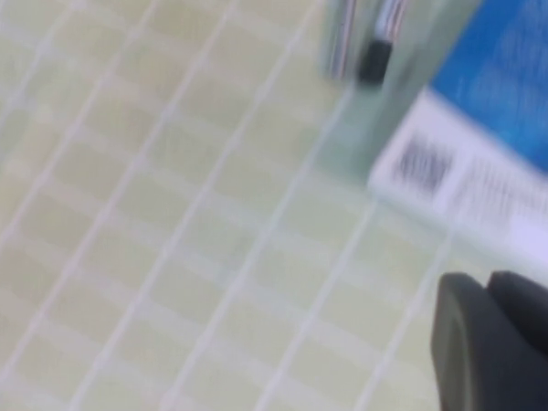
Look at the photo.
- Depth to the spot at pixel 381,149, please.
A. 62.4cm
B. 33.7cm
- B
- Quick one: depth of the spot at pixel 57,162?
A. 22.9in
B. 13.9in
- B
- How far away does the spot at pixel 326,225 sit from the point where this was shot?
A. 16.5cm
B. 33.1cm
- B
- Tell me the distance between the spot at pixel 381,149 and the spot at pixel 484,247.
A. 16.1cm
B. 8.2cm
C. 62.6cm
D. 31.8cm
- B
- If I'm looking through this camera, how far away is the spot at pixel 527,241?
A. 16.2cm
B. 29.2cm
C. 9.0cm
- B
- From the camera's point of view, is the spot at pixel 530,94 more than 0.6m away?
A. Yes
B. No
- B
